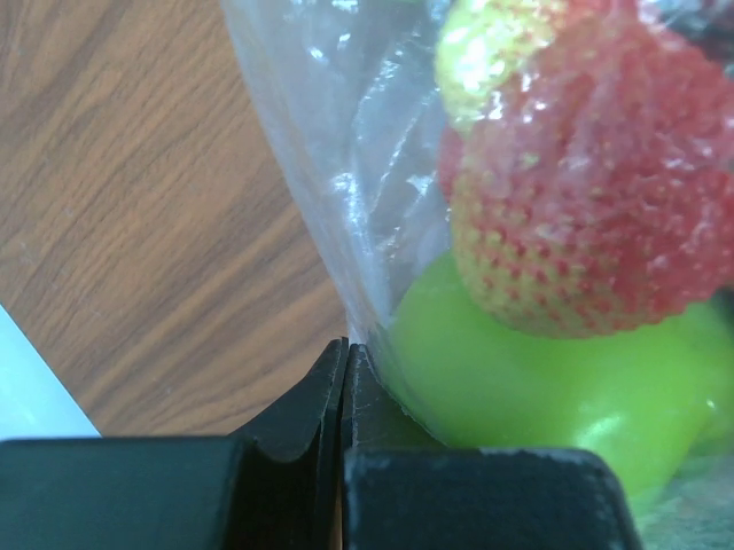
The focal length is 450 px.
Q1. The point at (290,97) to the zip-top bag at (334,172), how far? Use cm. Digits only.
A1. 2.6

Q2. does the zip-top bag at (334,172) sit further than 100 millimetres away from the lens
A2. yes

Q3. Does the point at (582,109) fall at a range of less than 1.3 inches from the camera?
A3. no

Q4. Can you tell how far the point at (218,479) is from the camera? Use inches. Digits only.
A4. 1.3

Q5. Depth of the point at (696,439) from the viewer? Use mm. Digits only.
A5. 82

